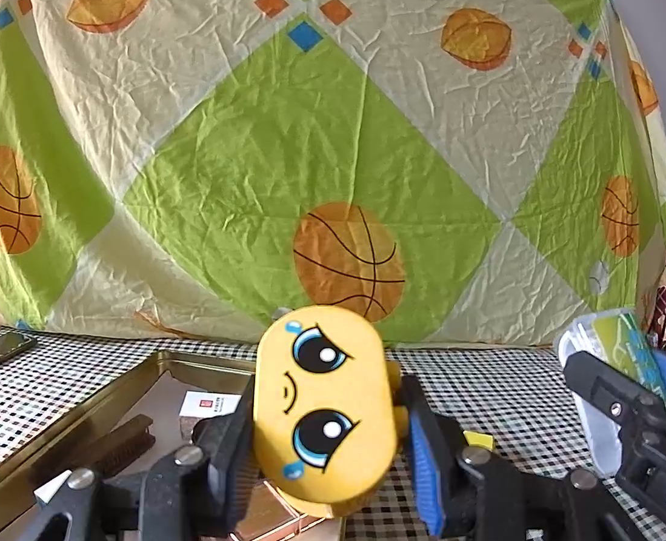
What's the front-to-back distance from the point at [418, 426] to the point at [471, 393], relative to the camera?
Answer:
32.1cm.
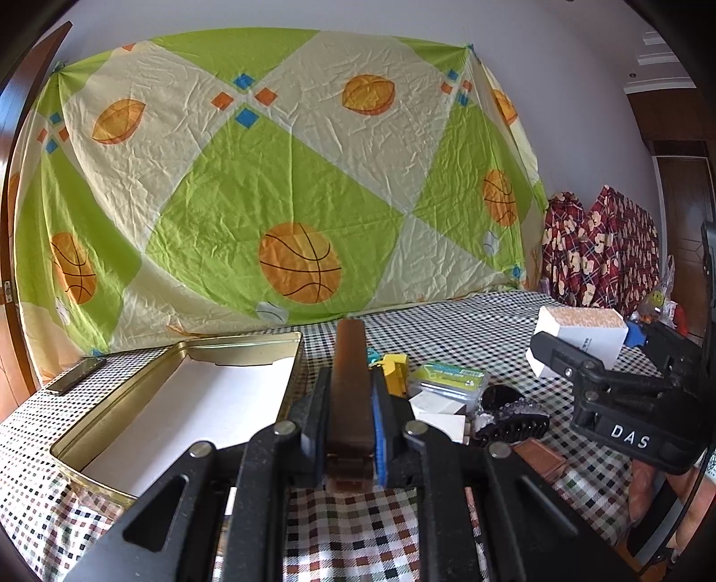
What's the front-to-back distance from the point at [218, 441] to the point at [577, 262], relative to the camera?
Answer:
45.2cm.
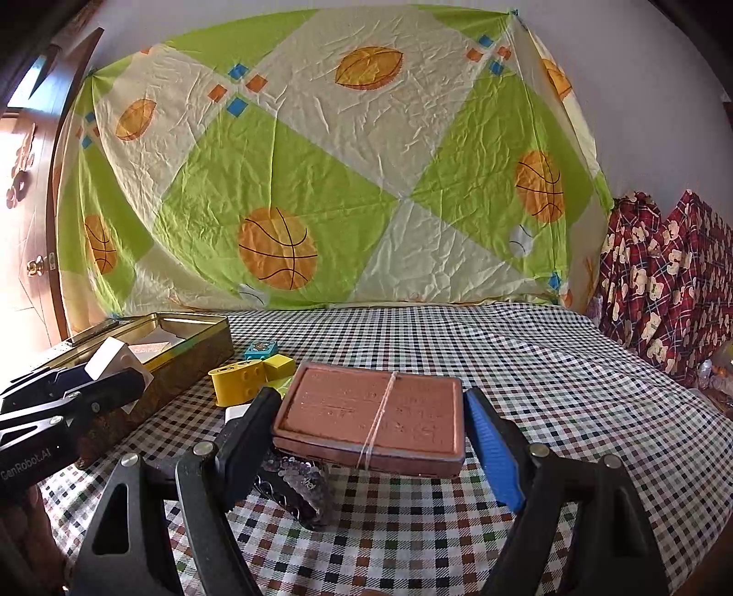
What's the front-to-back distance from the point at [587, 343] to the point at [230, 265], relative to the camera?
Answer:
14.8cm.
